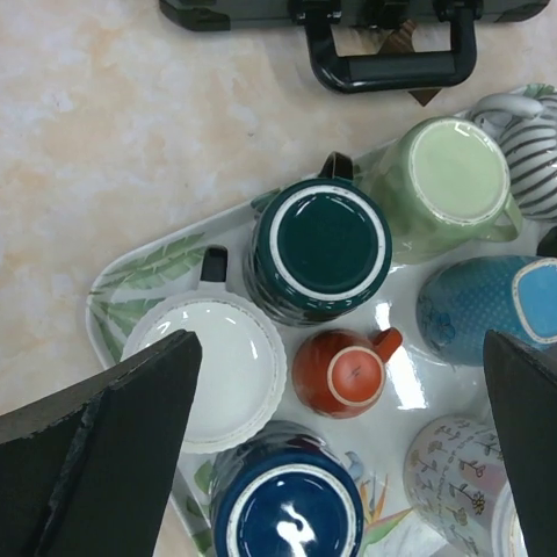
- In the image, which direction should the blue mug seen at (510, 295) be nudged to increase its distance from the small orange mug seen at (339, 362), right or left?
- Right
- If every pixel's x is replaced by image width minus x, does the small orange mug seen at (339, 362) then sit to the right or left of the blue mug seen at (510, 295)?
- Right
